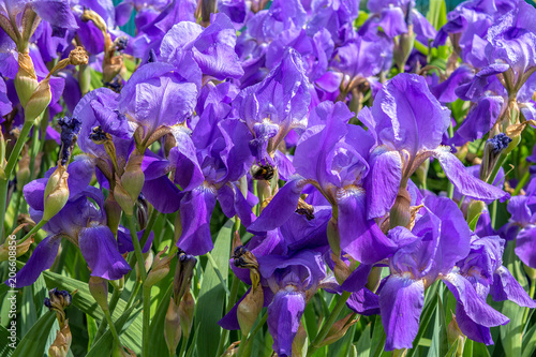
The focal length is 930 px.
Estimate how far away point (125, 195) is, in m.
0.565
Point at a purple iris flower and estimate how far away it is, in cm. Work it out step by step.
Pixel: (203, 170)
Edges: (183, 250), (226, 83)
Size in the image = √((226 − 183)² + (250 − 83)²) = 172 px
True size ≈ 11.0 cm
Distance from the camera = focal length × true size ÷ size in the image = 930 × 11.0 ÷ 172 = 59.5 cm
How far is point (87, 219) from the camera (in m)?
0.607
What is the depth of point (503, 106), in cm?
77.7
